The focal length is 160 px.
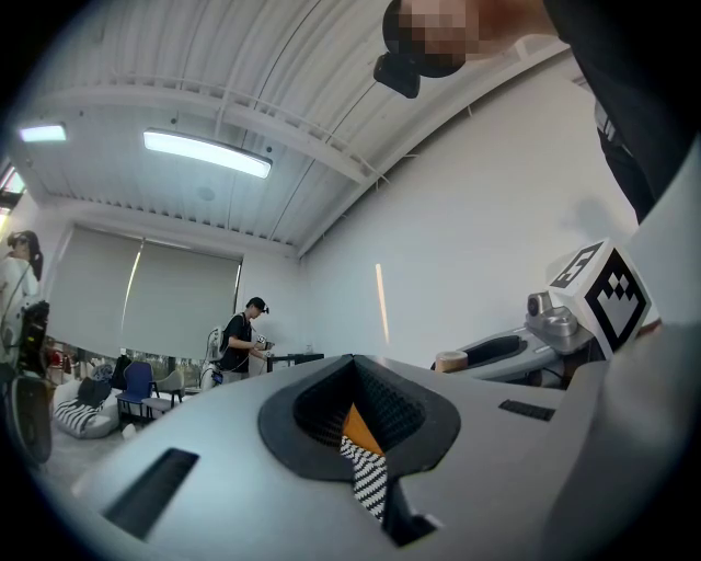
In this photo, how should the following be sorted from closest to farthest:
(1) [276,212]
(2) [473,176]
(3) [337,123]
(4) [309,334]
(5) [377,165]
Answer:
1. (2) [473,176]
2. (3) [337,123]
3. (5) [377,165]
4. (1) [276,212]
5. (4) [309,334]

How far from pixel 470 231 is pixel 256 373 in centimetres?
308.8

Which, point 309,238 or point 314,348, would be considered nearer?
point 314,348

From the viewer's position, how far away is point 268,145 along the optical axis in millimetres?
1323

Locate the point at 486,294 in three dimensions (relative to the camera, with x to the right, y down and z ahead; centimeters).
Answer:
(83.2, 10.5, 83.8)

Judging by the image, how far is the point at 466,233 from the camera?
3.269 feet

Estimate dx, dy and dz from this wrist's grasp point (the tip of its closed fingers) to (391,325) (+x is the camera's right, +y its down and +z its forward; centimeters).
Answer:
(34.7, 37.1, 126.3)

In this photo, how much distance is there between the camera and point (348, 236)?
2137 mm

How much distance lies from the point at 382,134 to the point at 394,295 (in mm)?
1626

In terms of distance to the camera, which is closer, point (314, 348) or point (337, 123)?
point (337, 123)

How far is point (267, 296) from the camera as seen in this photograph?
8.699 feet

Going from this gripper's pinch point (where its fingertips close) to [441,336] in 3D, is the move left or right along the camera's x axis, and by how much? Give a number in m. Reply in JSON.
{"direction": "right", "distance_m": 0.621}

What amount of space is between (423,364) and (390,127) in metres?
2.16

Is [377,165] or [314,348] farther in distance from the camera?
[314,348]

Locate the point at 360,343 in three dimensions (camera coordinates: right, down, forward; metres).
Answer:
(0.106, 0.681, 1.616)

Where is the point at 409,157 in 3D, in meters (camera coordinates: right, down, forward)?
(0.634, -1.300, 1.505)

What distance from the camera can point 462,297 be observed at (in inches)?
37.73

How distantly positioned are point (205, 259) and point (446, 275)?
3423 millimetres

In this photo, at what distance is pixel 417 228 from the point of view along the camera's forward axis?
52.15 inches

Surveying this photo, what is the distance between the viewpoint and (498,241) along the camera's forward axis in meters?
0.81

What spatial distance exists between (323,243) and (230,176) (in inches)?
64.86

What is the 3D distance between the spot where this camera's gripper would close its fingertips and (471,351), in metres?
0.13

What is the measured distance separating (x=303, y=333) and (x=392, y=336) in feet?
6.09

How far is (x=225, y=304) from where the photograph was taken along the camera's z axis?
2.33 m

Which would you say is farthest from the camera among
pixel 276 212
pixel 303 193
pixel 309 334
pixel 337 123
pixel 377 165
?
pixel 309 334

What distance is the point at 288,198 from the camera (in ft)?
6.80

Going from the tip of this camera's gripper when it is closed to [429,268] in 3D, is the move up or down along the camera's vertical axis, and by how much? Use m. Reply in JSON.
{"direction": "up", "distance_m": 0.115}
